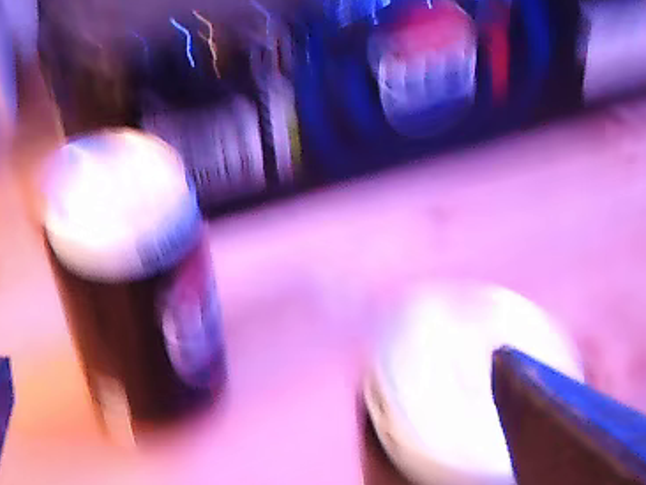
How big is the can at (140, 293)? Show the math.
Real size ≈ 12.6 cm
Endpoints: (96, 132), (175, 418)
Apparent size = √((175 - 96)² + (418 - 132)²) = 297 px
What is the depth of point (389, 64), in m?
0.434
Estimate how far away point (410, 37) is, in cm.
43.2
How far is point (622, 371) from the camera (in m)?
0.357
